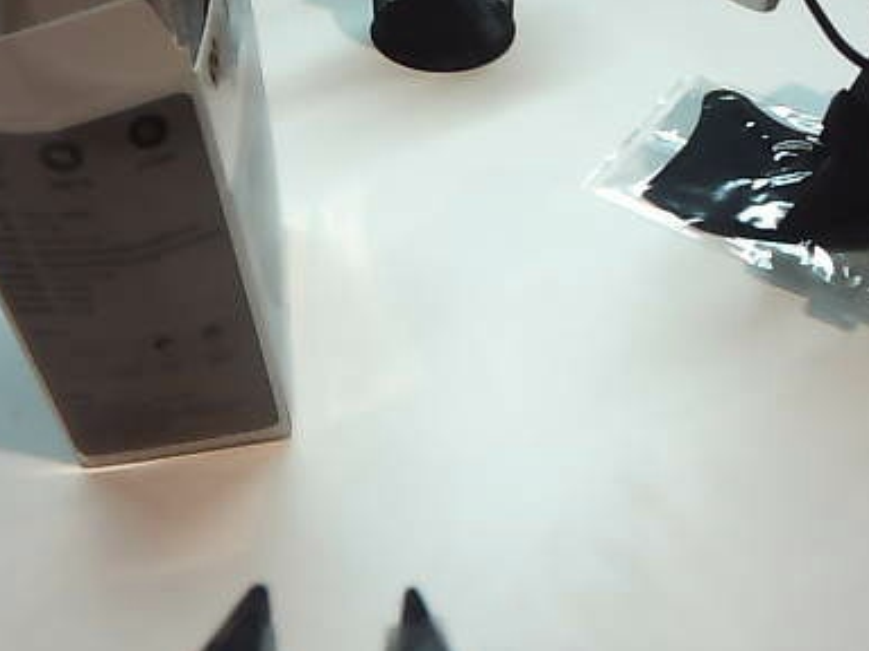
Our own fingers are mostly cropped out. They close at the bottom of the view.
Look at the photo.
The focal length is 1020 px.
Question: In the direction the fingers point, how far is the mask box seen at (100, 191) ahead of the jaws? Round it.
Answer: 0.19 metres.

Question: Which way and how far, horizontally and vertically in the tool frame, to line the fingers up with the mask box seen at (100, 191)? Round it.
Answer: Left 0.09 metres, down 0.06 metres.

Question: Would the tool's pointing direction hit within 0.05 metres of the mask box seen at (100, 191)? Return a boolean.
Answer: False

